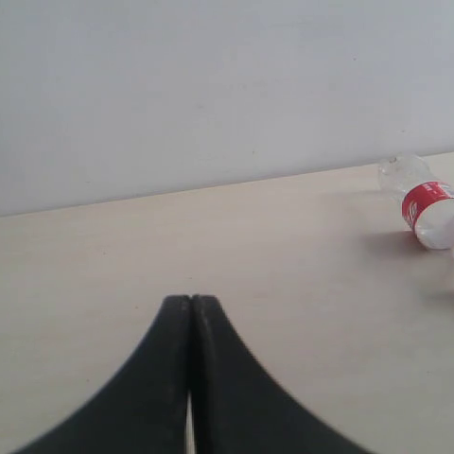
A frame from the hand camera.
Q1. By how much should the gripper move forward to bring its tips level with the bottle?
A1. 13.3 inches

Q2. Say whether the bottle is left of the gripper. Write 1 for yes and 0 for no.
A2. 0

